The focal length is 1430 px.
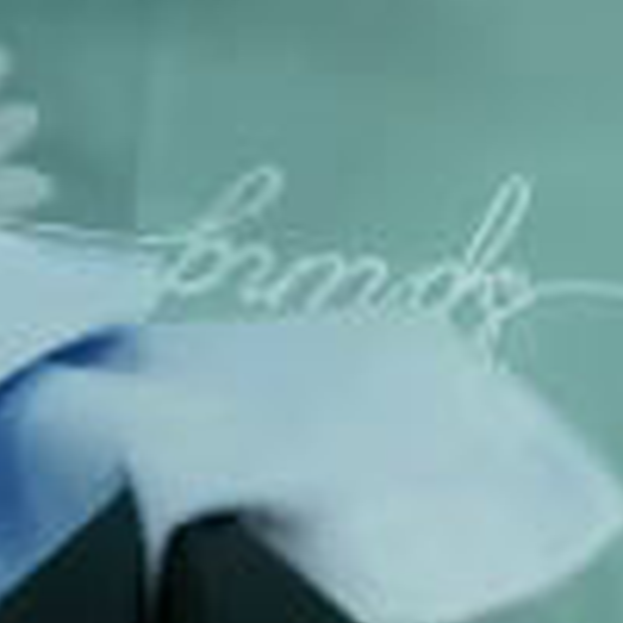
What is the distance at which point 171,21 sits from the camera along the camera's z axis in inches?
16.11

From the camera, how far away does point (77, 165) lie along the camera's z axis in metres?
0.41

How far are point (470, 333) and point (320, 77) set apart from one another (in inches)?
3.28

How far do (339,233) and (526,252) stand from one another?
2.03 inches

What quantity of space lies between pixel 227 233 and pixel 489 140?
78mm

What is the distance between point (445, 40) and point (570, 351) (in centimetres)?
9.3

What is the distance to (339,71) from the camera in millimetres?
406

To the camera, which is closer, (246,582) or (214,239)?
(246,582)

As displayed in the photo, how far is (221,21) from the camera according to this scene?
1.339 feet

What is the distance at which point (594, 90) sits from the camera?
0.40m

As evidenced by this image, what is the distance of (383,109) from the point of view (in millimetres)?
405

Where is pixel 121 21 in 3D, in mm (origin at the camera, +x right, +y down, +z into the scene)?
(-55, -85, 410)

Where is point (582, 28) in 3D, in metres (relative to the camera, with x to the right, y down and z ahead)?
(0.074, -0.078, 0.400)

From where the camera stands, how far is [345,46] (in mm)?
406

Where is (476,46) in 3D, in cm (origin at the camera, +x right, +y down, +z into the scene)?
(4.6, -7.4, 40.3)

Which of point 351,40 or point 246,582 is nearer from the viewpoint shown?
point 246,582

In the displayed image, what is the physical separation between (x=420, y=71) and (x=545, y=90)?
0.112 feet

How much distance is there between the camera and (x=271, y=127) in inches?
16.07

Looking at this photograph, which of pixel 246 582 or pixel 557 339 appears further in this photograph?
pixel 557 339

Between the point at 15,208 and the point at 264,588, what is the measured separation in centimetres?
27.6

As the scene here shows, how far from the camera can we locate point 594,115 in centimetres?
40.1
